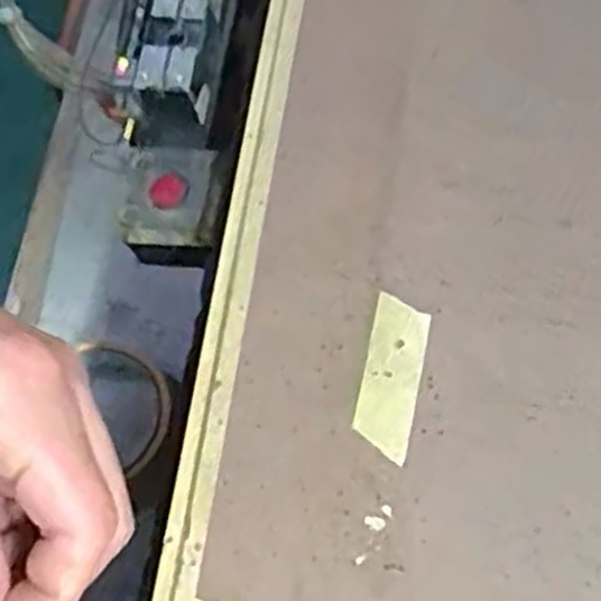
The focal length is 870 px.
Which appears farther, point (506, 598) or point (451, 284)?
point (451, 284)

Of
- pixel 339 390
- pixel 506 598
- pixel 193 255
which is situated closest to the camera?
pixel 506 598

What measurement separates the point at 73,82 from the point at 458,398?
0.274 meters

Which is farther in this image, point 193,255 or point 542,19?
point 193,255

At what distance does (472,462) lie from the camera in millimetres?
283

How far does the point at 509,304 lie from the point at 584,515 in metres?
0.082

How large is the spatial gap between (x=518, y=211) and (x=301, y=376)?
10.7cm

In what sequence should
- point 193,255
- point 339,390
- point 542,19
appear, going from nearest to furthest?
point 339,390 < point 542,19 < point 193,255

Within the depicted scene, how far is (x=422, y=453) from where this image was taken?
286mm

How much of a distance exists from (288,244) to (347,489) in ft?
0.318

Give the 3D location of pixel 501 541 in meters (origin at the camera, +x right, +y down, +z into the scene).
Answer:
(0.065, 0.078, 0.269)

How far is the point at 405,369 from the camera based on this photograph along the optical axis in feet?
0.986

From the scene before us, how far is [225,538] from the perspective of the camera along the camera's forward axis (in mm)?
286

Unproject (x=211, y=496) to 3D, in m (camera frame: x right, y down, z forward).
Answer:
(-0.030, 0.066, 0.292)

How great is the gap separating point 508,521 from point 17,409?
0.494 ft

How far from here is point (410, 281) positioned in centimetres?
31.6

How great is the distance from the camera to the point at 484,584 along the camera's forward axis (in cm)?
26.4

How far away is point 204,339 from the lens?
324 mm

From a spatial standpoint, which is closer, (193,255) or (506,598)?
(506,598)

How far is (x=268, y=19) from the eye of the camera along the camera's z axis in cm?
38.6

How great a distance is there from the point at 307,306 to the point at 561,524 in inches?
4.67

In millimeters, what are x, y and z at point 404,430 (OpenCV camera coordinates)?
(35, 44, 290)

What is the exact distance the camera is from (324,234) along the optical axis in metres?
0.332
